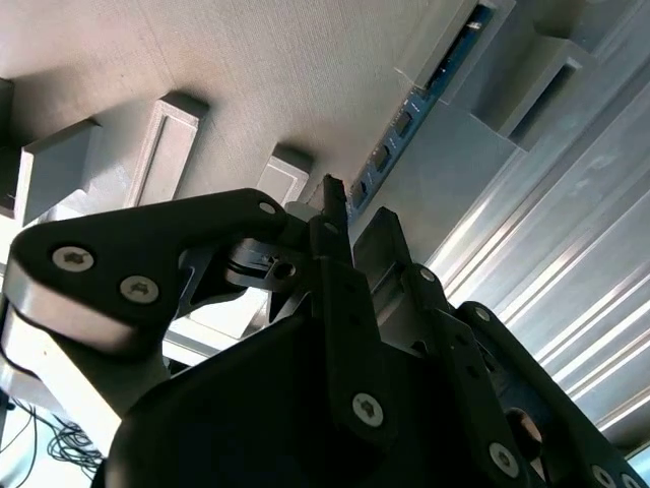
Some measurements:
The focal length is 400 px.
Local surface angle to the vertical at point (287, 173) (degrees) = 83°
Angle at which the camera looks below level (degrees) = 57°
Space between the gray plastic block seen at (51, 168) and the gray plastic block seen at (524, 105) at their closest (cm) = 15.5 centimeters
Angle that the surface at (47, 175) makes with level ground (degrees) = 87°
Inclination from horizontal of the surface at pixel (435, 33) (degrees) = 89°
